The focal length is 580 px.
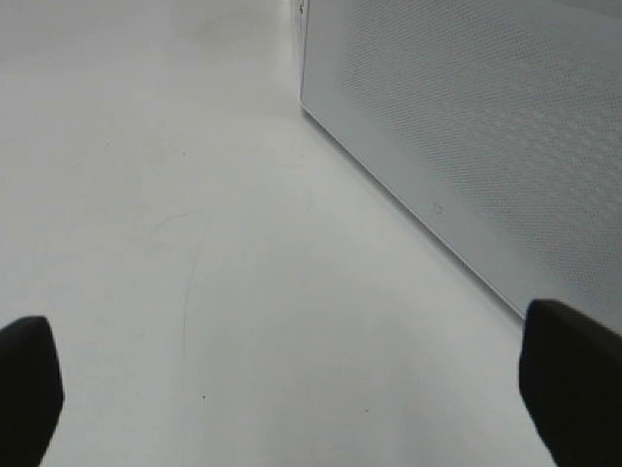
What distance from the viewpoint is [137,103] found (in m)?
0.547

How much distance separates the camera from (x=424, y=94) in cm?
39.6

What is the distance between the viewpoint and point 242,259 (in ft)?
1.425

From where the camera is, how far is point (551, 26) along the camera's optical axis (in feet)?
0.974

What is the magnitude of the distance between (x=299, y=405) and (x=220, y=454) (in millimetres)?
55

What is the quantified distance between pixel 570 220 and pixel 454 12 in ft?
0.450

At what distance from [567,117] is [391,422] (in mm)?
201

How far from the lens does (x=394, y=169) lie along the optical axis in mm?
467

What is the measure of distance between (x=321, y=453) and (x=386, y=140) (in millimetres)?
236

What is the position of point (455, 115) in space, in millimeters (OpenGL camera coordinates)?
(93, 76, -379)

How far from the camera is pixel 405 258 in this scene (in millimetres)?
444

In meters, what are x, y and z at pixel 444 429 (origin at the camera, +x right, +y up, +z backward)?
(0.080, -0.118, -0.362)

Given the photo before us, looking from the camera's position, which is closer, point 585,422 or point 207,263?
point 585,422

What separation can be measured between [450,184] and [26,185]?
0.333 meters

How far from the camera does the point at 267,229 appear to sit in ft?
1.494

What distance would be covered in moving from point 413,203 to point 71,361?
27.1 centimetres

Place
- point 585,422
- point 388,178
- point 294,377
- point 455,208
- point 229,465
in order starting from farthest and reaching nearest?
point 388,178
point 455,208
point 294,377
point 229,465
point 585,422

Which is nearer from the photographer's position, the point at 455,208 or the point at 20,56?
the point at 455,208

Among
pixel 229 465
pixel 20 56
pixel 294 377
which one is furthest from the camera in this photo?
pixel 20 56

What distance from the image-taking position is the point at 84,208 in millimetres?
457

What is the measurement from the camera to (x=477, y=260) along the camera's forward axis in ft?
1.397

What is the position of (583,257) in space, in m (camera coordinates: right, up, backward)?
(0.152, -0.013, -0.336)

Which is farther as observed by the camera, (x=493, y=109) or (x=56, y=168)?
(x=56, y=168)
